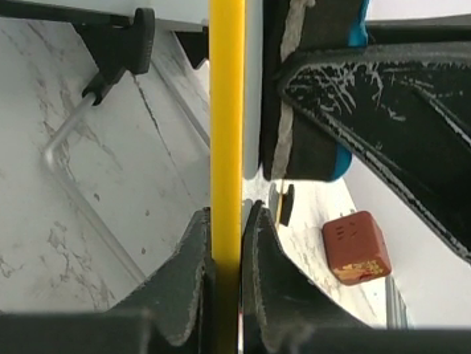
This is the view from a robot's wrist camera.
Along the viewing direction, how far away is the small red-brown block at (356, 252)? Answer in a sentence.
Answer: The small red-brown block at (356, 252) sits 54.7 cm from the camera.
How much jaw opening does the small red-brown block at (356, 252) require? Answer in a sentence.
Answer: In reality, the small red-brown block at (356, 252) is 6.1 cm wide.
